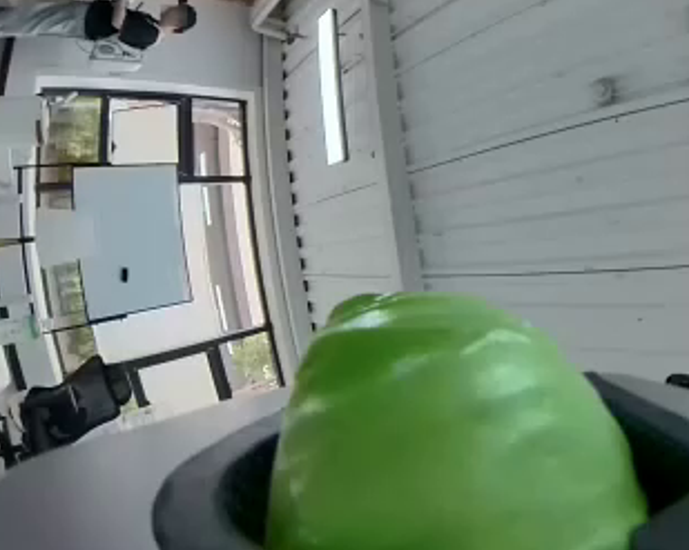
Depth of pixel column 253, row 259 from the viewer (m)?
4.00

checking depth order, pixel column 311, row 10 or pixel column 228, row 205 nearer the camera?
pixel column 311, row 10

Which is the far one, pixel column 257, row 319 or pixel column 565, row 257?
pixel column 257, row 319

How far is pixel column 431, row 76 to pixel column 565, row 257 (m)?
1.41

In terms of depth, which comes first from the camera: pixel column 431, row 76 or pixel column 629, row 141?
pixel column 629, row 141

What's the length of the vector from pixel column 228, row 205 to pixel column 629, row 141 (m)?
3.74

